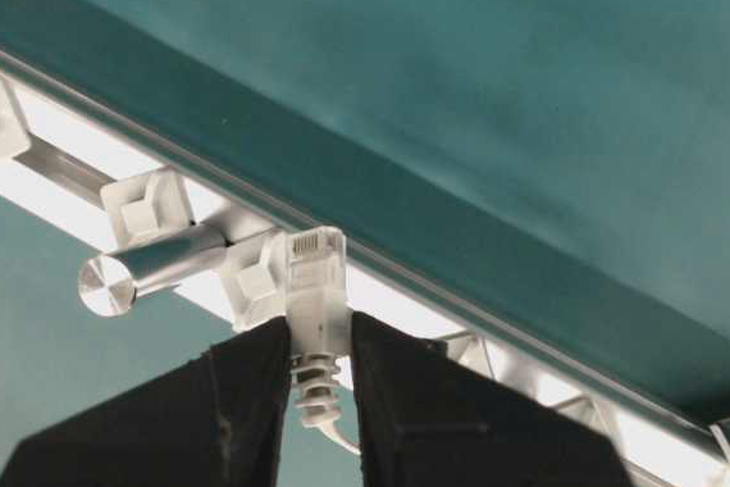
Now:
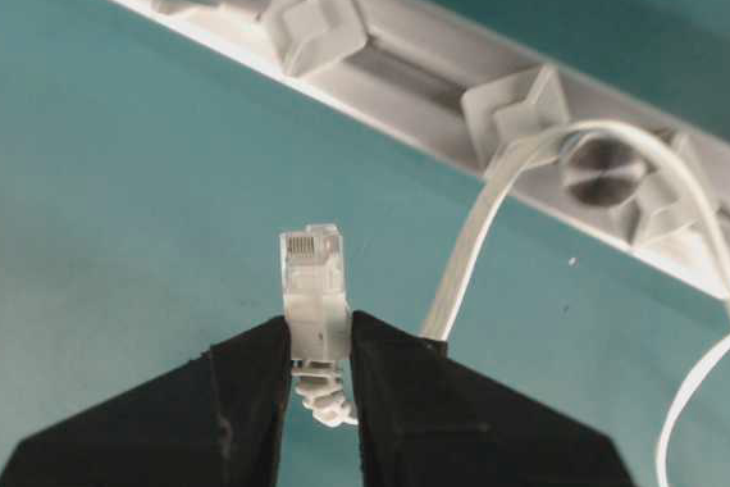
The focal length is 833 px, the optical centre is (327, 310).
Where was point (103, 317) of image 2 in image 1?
out of view
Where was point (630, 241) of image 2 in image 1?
out of view
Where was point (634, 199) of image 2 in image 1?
hidden
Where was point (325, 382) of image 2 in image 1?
moved
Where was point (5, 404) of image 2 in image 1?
out of view
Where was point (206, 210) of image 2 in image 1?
hidden
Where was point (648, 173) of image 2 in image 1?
hidden
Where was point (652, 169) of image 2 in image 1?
hidden
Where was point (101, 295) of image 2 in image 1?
hidden
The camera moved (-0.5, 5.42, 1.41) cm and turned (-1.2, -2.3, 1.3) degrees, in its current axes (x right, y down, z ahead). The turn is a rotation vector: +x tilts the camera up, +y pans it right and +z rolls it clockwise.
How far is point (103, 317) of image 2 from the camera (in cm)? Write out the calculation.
Same point in image 1: out of view, so can't triangulate
Estimated depth ≈ 25.9 cm
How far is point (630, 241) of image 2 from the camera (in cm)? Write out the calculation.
Same point in image 1: out of view, so can't triangulate
Estimated depth ≈ 18.4 cm
